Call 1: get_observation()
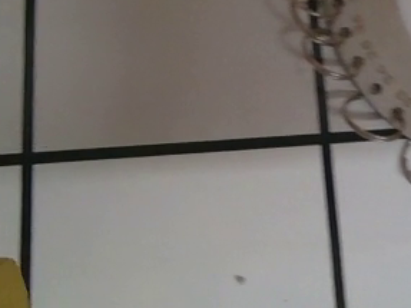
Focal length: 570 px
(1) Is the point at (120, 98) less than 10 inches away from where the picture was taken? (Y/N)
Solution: Y
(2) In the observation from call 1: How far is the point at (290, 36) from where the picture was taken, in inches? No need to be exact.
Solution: I'd say 8 inches.
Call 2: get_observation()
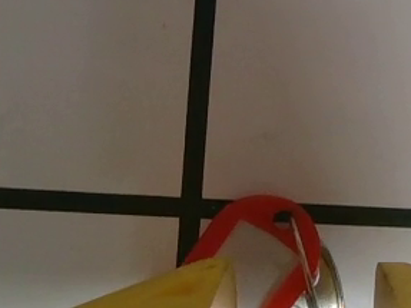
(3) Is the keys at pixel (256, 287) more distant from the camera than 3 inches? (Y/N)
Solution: Y
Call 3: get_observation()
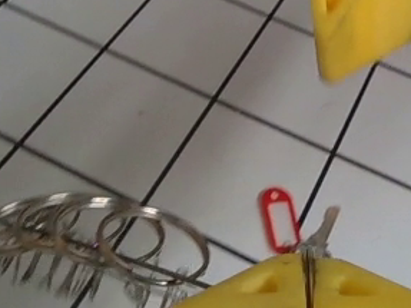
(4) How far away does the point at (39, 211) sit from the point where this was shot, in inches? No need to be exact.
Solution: 16 inches or so.
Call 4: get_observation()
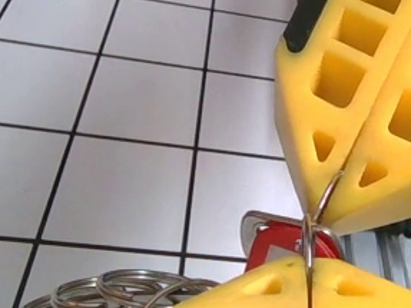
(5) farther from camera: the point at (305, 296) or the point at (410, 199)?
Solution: The more distant is the point at (410, 199).
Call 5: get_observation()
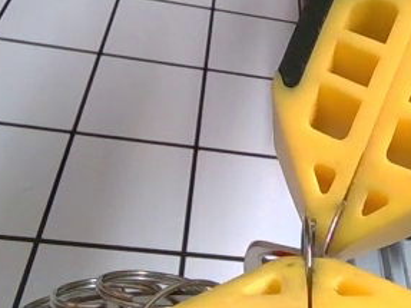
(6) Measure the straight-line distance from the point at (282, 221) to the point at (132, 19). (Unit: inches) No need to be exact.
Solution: I'd say 11 inches.
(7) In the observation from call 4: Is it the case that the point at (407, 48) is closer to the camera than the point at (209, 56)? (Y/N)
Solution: Y
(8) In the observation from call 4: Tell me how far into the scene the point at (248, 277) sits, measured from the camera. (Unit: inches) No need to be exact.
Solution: Around 3 inches.
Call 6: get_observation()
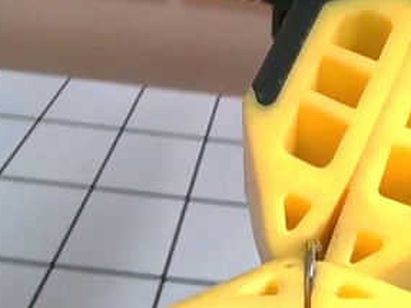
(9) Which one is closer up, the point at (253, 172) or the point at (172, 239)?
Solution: That would be the point at (253, 172).
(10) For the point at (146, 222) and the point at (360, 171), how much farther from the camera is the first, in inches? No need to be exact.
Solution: About 19 inches.
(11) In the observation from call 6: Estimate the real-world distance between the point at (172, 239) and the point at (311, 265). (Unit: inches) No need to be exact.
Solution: Looks like 19 inches.
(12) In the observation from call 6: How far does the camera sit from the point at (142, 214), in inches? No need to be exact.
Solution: Somewhere near 23 inches.
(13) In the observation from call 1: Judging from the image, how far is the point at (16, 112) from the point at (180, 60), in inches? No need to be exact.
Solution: About 2 inches apart.
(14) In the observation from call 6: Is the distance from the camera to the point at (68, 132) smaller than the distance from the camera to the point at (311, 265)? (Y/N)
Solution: N
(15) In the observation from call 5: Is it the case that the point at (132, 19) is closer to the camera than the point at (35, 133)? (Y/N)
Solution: N
